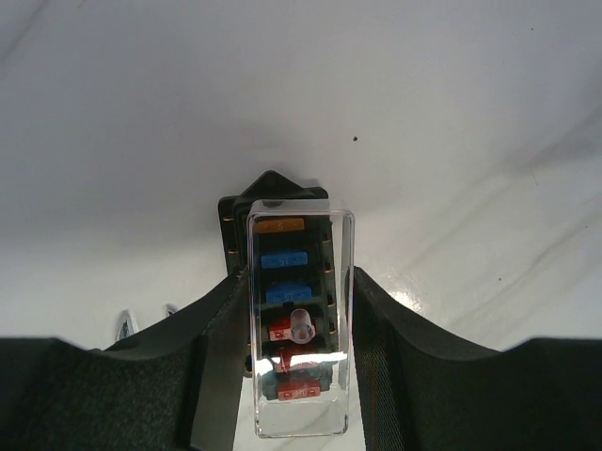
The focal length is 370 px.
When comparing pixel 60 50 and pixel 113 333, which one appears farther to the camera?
pixel 113 333

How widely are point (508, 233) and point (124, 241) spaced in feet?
0.667

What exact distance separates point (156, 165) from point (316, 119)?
0.079 m

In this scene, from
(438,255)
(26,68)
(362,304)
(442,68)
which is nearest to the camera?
(362,304)

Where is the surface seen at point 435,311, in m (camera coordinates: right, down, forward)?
(0.077, 0.048, 0.209)

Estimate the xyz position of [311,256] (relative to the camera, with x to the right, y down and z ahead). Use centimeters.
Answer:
(0.5, 1.2, 15.9)

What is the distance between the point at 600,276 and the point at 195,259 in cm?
23.7

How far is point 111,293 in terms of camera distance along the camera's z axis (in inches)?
7.17

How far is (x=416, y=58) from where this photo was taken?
0.580 ft

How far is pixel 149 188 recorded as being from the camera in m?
0.173

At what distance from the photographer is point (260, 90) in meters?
0.170

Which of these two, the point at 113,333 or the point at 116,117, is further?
the point at 113,333

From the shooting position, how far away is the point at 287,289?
15.8 centimetres

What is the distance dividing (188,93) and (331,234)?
0.298 feet

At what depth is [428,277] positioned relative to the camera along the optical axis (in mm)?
204

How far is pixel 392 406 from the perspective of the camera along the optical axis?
0.077 meters

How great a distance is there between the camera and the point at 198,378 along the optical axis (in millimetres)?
74

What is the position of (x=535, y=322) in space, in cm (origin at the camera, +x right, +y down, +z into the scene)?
(14.2, 5.8, 22.1)

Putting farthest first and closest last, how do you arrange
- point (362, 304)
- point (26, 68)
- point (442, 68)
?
point (442, 68), point (26, 68), point (362, 304)

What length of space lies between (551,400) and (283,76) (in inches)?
6.47

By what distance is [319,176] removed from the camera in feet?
0.601

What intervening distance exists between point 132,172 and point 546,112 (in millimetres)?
212

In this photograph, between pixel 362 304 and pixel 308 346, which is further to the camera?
pixel 308 346
